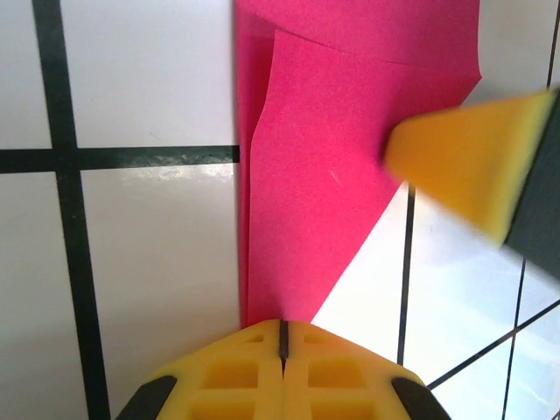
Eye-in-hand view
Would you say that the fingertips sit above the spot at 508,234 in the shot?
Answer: No
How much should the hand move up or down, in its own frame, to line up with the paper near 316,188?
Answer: 1.4 in up
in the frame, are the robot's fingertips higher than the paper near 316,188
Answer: No
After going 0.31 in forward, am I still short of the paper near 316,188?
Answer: Yes
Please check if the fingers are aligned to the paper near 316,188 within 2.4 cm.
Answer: No
